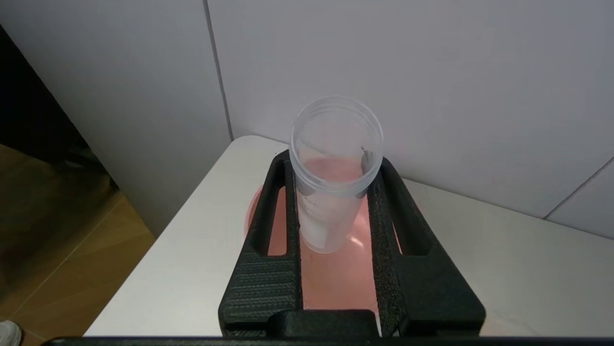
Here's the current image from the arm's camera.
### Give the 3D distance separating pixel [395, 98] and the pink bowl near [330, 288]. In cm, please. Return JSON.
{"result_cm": 19.6}

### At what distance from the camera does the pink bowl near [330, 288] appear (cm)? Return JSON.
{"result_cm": 29.1}

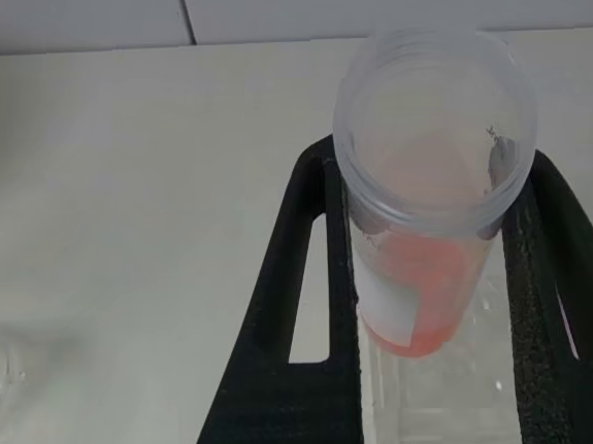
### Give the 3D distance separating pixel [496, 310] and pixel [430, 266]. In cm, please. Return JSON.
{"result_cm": 21.3}

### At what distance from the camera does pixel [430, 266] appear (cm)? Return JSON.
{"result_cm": 11.5}

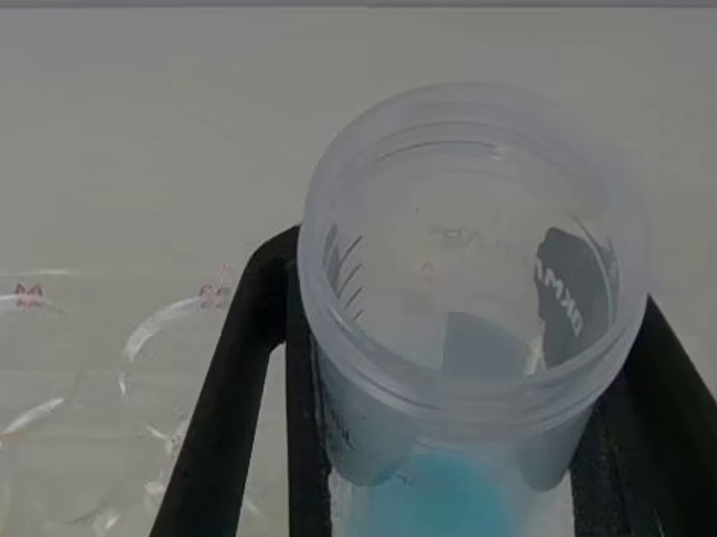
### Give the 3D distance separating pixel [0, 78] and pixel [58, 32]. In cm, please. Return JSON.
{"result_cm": 2.9}

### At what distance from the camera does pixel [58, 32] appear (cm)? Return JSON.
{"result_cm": 36.0}

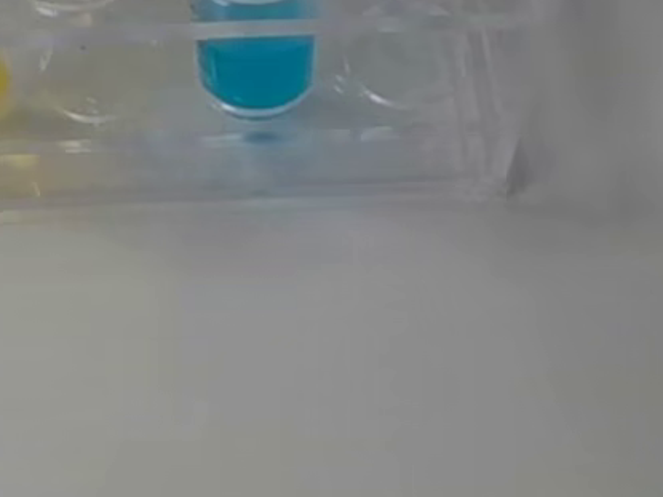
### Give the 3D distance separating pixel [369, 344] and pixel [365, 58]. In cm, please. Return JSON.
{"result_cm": 8.8}

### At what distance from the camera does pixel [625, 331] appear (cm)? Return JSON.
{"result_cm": 26.7}

